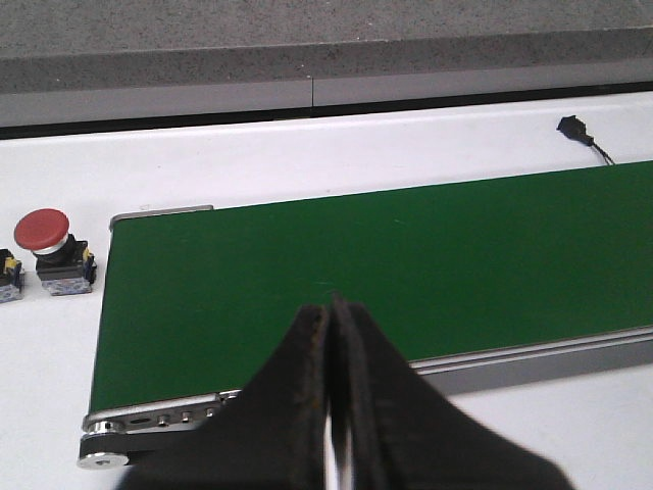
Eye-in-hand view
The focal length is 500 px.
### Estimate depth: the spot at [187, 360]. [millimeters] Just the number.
320

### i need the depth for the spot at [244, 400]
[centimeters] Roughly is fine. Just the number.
8

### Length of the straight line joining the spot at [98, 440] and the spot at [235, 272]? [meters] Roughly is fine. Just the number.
0.13

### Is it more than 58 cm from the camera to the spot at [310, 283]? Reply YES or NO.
NO.

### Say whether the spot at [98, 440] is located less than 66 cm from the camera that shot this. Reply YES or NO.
YES.

